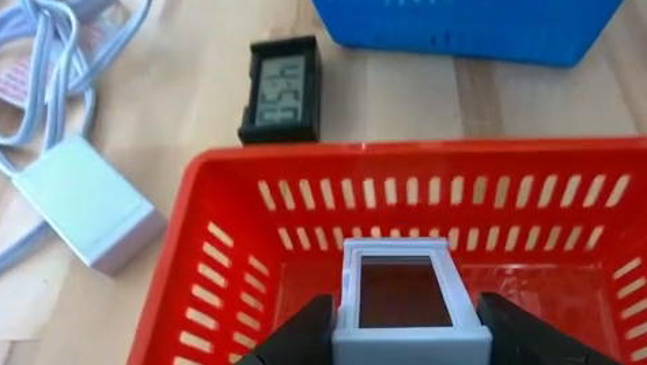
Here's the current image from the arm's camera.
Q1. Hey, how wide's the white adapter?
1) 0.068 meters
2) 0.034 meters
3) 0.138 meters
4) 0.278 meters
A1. 2

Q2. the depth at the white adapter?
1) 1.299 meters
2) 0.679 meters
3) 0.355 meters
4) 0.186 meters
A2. 4

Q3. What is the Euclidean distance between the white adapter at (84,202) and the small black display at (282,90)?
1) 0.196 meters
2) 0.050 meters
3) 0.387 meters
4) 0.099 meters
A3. 4

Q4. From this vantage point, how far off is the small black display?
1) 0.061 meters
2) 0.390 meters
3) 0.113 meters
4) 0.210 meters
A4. 4

